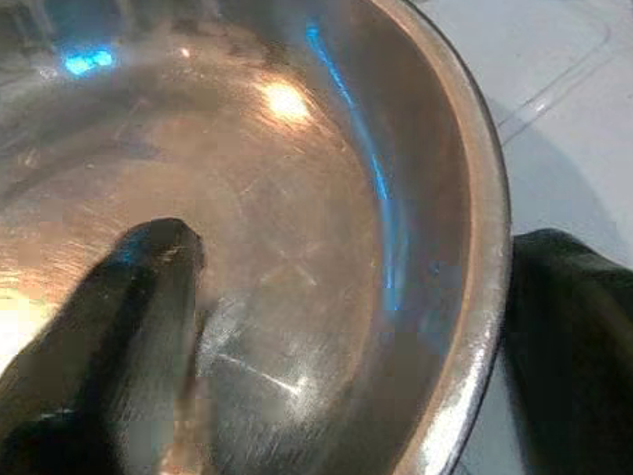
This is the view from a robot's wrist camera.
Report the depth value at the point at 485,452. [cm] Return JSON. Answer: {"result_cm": 8.8}
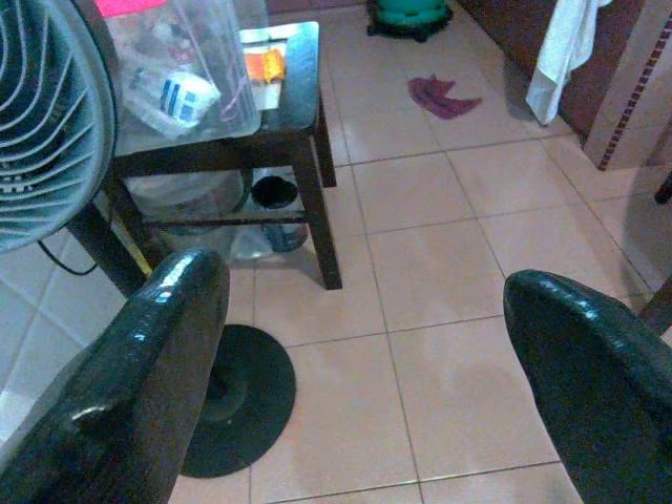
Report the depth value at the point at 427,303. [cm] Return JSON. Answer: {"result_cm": 87.5}
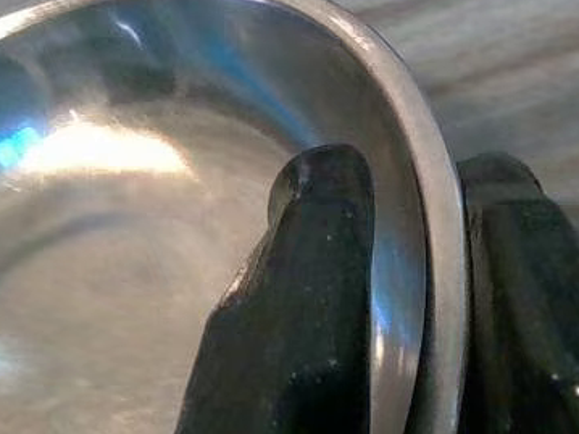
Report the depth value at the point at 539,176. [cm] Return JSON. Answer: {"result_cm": 11.2}
